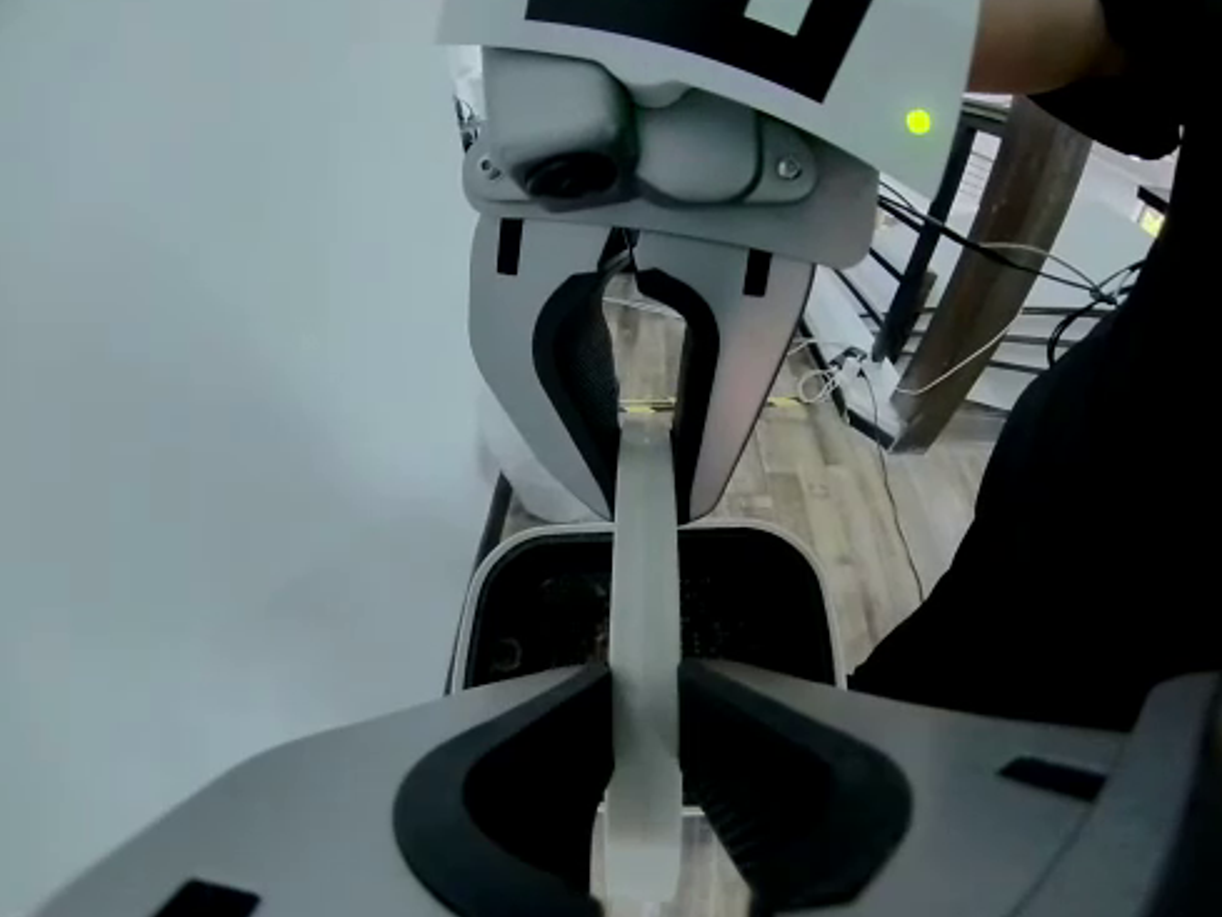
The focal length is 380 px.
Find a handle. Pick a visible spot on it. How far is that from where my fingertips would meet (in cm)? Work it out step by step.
Where the fingertips would meet: pixel (659, 654), depth ≈ 11.0 cm
Handle: pixel (648, 570), depth ≈ 11.7 cm
Ahead = object depth - fingertip depth = 11.7 - 11.0 = 0.7 cm
Right of the fingertips ≈ -0.3 cm
Down from the fingertips ≈ -2.5 cm
Distance = √(ahead² + right² + down²) = √(0.7² + (-0.3)² + (-2.5)²) = 2.6 cm
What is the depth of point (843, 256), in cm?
7.3
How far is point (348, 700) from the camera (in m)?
0.435
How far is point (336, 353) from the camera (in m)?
0.428
